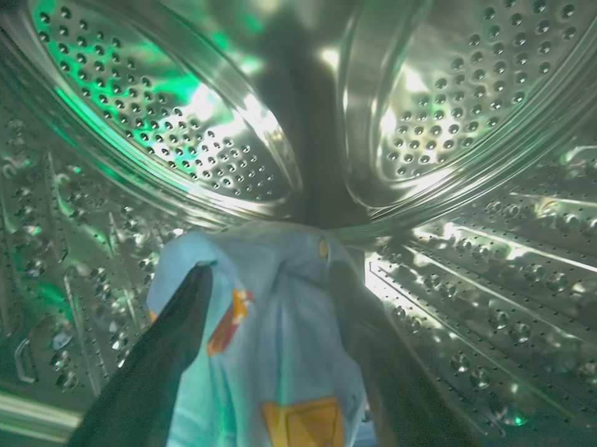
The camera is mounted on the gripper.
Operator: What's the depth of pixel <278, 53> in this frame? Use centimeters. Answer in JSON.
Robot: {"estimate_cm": 23.7}
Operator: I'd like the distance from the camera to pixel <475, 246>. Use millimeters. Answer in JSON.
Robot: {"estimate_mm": 270}
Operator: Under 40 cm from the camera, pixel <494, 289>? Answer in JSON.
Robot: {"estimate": true}
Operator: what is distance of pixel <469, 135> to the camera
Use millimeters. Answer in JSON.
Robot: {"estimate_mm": 272}
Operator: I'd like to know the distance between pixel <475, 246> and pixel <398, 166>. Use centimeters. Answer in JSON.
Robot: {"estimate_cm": 9.9}
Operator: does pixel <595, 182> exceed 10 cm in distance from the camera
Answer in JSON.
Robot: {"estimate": true}
